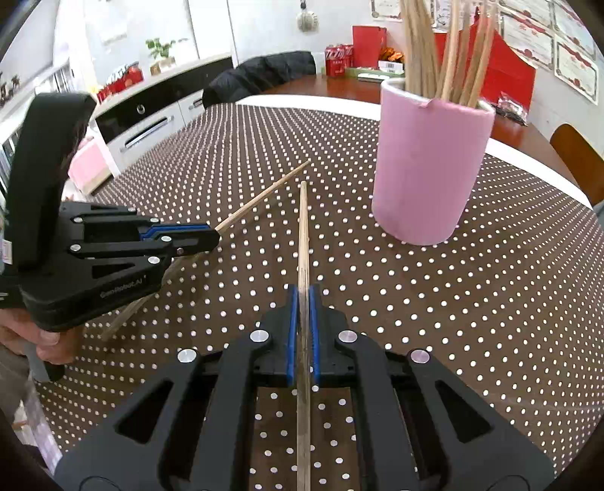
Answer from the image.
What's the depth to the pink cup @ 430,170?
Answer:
About 121 mm.
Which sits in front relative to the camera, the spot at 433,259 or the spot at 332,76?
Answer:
The spot at 433,259.
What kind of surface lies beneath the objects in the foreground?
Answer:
The surface is a table covered with a dark brown cloth patterned with white dots.
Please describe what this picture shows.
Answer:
A gripper with blue-lined fingers is positioned around a thin wooden stick above a table with a polka-dot covering, while a second gripper at the left holds another stick near a pink container of sticks.
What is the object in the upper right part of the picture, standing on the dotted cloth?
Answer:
A pink cup holding wooden sticks
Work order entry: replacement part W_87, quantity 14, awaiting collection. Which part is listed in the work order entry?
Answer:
W_87
